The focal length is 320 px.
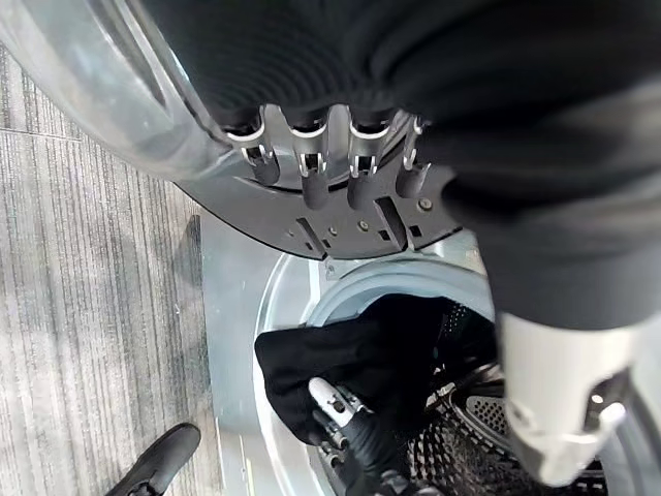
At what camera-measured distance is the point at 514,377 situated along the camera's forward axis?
0.08 m

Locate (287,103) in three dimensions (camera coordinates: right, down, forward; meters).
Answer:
(-0.013, -0.042, 0.082)

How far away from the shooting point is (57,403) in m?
0.47

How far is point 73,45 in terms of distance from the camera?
0.17 metres

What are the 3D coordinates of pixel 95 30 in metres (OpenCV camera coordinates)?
(-0.127, -0.124, 0.167)

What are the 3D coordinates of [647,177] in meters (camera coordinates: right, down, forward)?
(0.046, -0.013, 0.048)

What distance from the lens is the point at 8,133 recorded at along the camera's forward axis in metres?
0.44

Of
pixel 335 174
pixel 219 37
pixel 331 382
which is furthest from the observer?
pixel 331 382

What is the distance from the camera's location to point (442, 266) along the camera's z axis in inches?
10.56

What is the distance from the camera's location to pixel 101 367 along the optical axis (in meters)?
0.51

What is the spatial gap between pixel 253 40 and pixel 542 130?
0.06m

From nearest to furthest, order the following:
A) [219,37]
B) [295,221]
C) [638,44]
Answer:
[638,44] < [219,37] < [295,221]

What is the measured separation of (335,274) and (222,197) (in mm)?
148

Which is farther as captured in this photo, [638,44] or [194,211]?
[194,211]

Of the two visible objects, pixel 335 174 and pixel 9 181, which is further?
pixel 9 181

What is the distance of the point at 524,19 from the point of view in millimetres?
42

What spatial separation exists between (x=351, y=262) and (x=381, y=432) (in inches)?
7.09

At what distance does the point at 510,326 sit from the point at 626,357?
23 millimetres

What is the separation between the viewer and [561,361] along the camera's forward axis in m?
0.07

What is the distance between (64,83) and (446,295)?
295 millimetres

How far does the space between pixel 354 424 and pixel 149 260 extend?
1.438 feet

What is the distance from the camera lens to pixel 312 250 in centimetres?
32.7

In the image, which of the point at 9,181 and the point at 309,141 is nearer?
the point at 309,141
